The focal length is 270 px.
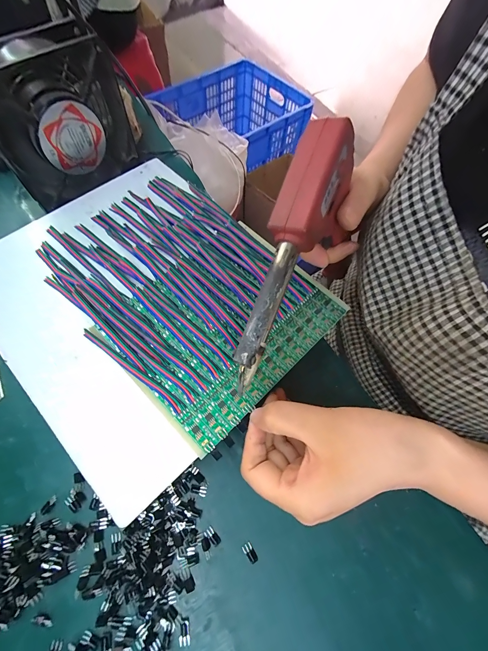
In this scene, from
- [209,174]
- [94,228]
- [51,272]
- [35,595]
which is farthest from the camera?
[209,174]

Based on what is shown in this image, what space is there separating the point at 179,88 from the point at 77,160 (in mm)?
1115

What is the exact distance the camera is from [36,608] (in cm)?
15.8

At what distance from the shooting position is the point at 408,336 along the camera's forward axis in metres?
0.183

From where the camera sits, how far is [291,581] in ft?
0.581

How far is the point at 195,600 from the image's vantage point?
16.7cm

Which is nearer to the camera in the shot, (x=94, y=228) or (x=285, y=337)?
(x=285, y=337)

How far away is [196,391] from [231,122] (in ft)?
5.192

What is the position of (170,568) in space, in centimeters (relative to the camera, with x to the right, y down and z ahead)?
(-4.9, 16.2, 17.1)

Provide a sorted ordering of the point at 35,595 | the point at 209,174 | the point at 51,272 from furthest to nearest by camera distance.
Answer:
the point at 209,174, the point at 51,272, the point at 35,595

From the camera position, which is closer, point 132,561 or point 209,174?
point 132,561

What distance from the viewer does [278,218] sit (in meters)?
0.174

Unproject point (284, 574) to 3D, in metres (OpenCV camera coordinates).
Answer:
(0.028, 0.171, 0.178)

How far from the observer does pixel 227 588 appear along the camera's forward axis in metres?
0.172

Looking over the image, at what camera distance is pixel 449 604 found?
178mm

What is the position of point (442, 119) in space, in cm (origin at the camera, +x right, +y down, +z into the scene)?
(12.6, -13.0, 18.9)

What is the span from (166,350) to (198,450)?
0.076 metres

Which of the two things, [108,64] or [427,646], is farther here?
[108,64]

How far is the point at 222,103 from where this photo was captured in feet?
4.295

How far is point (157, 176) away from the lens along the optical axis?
0.292 meters

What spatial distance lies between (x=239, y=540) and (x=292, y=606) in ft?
0.169

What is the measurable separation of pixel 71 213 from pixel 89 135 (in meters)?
0.081

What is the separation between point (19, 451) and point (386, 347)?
0.942 feet
